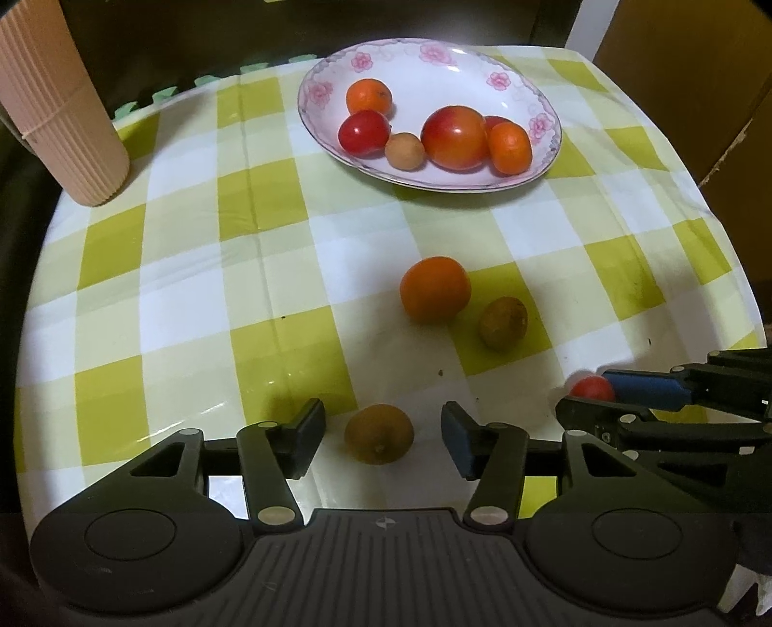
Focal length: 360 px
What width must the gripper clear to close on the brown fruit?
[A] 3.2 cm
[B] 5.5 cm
[A]
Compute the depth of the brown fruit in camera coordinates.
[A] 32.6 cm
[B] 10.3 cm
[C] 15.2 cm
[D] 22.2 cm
[C]
